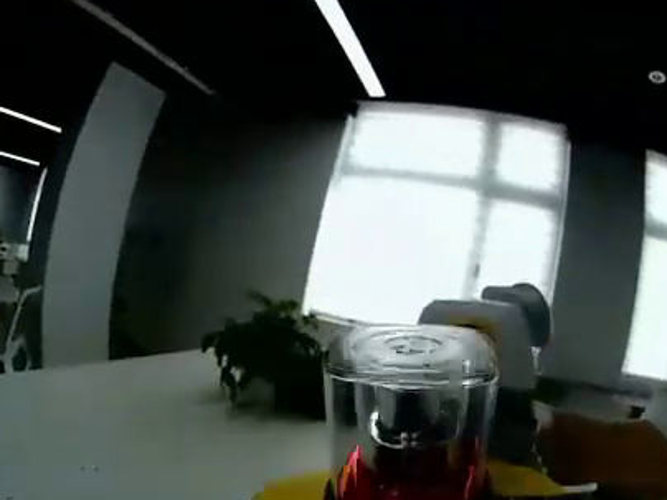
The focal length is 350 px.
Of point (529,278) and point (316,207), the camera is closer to point (529,278).
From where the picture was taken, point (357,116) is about 9.4 ft away.
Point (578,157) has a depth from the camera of 6.9 ft.
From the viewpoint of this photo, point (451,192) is 8.1 ft away.
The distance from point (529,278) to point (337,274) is 4.6 ft.
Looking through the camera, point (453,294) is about 7.7 ft away.
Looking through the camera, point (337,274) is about 8.7 ft away.
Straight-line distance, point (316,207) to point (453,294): 4.1 ft.
